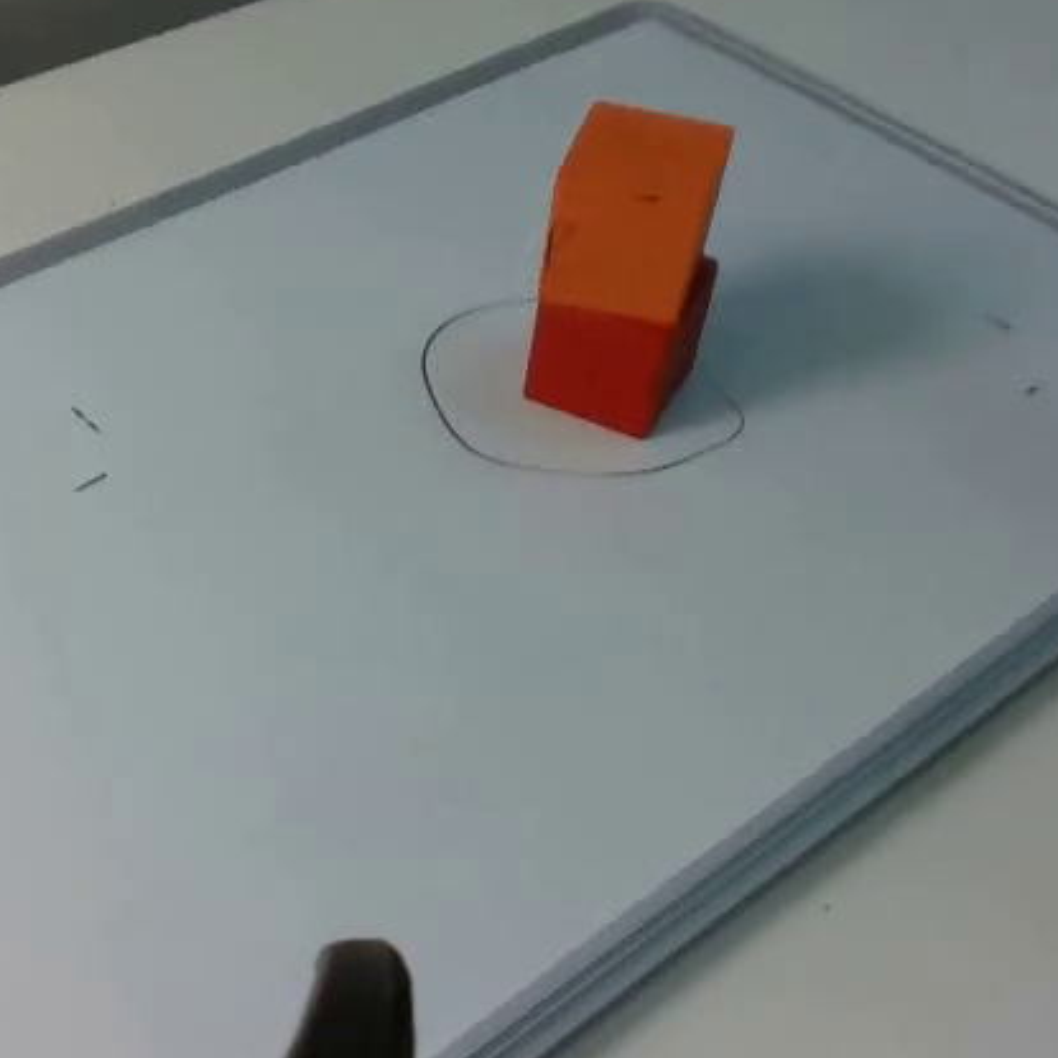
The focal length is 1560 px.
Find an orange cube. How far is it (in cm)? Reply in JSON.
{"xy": [641, 205], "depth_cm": 51.4}
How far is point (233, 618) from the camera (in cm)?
51.9
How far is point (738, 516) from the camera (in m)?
0.555
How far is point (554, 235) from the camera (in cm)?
53.4
